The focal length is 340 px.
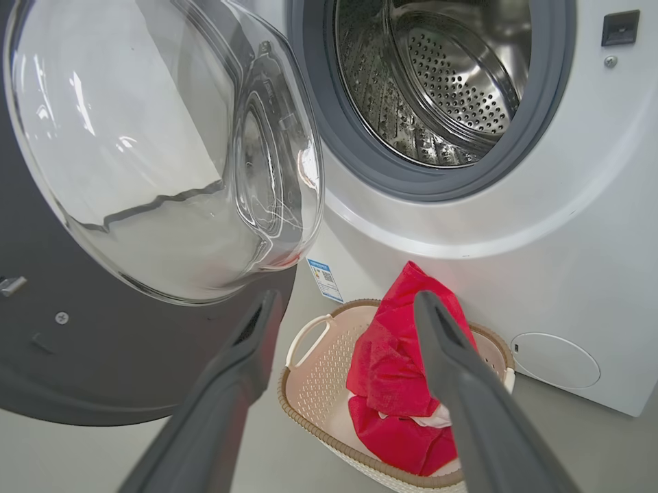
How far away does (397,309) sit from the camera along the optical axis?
48.4cm

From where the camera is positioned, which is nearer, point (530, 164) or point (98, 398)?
point (98, 398)

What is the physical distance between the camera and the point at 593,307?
0.342 m

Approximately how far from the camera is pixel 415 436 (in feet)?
1.282

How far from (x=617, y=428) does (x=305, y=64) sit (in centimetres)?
60.9

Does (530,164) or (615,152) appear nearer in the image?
(615,152)

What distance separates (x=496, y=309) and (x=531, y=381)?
14.7 centimetres

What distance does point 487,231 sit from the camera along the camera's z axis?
15.57 inches

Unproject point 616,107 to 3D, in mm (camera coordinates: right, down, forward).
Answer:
(226, -109, 251)

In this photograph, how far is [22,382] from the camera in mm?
175

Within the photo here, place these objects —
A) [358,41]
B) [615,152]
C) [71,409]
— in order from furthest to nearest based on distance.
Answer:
[358,41] → [615,152] → [71,409]

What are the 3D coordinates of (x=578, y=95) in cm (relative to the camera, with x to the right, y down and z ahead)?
(20.5, -12.4, 26.5)

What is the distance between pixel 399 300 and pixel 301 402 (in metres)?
0.203

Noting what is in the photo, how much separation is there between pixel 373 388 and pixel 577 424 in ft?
0.907

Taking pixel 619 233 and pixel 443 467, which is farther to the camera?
pixel 443 467

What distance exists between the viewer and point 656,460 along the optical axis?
35.9 centimetres

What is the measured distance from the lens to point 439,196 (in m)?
0.413

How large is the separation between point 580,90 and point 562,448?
414mm

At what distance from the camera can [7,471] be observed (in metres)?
0.654

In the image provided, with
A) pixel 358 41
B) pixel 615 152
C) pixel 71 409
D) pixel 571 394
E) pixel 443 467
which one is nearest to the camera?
pixel 71 409

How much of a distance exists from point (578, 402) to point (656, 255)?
0.267 meters

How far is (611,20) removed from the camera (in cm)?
22.4

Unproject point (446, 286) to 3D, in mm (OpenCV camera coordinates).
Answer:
(166, 57, 471)
